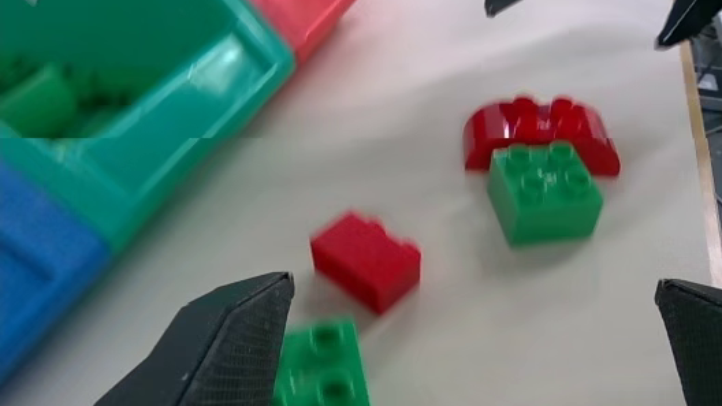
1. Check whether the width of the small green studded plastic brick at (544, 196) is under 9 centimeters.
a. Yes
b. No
a
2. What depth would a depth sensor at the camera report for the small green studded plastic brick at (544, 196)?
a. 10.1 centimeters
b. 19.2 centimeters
b
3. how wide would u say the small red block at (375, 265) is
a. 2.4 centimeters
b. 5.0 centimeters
a
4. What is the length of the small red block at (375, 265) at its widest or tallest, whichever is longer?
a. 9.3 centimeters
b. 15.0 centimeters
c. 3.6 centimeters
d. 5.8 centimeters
c
